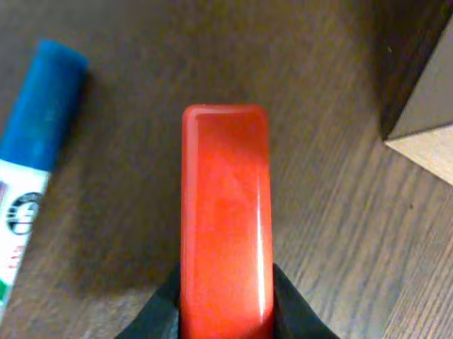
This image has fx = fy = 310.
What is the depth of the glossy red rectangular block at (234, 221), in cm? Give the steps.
Real size ≈ 2.2 cm
Opposite edges: (181, 221), (271, 221)
Size in pixels = 271 − 181 = 90 px
Depth = focal length × real size / size in pixels = 310 × 2.2 / 90 = 7.6 cm
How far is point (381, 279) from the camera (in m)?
0.11
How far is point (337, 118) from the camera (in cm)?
11.5
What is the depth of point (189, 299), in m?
0.07
